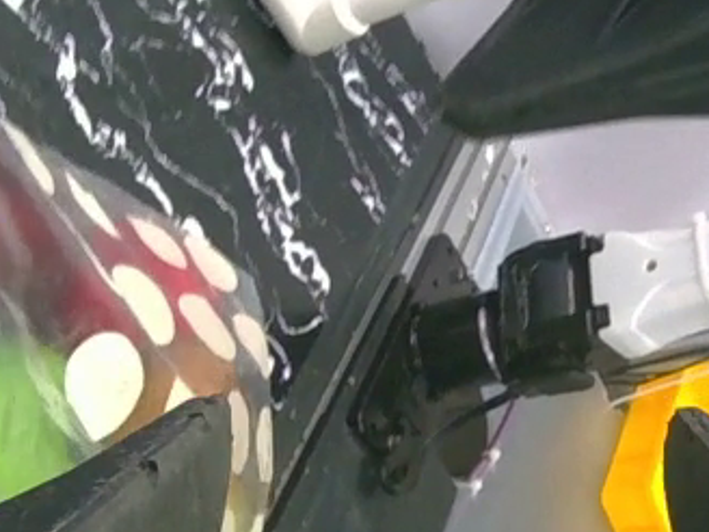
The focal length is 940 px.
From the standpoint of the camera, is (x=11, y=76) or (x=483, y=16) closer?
(x=11, y=76)

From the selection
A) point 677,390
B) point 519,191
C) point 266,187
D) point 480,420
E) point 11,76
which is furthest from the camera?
point 677,390

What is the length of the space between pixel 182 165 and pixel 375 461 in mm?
212

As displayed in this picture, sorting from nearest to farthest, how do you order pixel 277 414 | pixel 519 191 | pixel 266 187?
pixel 277 414 → pixel 266 187 → pixel 519 191

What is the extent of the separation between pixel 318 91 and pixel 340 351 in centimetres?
17.2

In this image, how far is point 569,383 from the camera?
55.4 centimetres

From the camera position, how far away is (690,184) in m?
0.819

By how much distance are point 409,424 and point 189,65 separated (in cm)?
25.5

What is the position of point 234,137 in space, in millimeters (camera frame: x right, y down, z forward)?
(-65, -71, 537)

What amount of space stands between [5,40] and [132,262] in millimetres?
166

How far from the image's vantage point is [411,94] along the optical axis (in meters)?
0.723

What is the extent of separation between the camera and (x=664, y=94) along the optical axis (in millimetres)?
194

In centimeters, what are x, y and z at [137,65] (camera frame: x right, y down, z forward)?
(-10.7, -10.0, 48.7)

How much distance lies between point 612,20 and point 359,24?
39.8 centimetres

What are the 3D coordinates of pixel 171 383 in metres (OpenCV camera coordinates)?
(-0.056, 0.037, 0.297)

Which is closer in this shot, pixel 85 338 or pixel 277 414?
pixel 85 338

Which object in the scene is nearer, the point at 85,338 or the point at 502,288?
the point at 85,338

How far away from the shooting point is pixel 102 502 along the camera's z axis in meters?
0.100

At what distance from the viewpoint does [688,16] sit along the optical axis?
7.28 inches

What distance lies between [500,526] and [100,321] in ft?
1.564

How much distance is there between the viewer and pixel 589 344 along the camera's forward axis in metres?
0.527

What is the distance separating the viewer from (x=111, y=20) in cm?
48.0

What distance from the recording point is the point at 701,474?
11.9 cm
